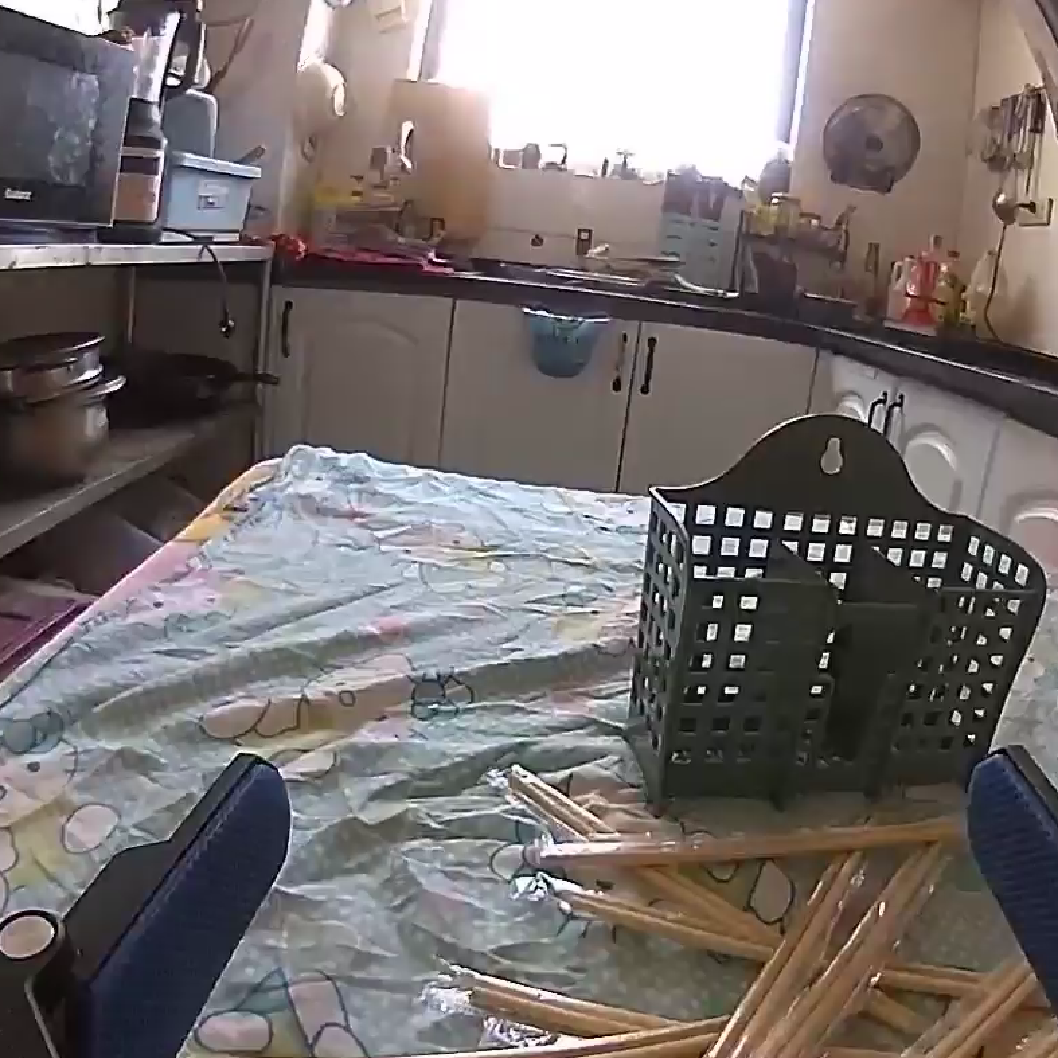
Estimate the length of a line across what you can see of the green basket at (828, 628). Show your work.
Real size: about 17.4 cm
Edges: (834, 415), (839, 789)
Apparent size = sqrt((839 - 834)^2 + (789 - 415)^2) = 374 px
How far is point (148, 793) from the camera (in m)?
0.28
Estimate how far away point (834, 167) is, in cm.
216.8
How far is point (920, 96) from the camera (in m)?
2.11
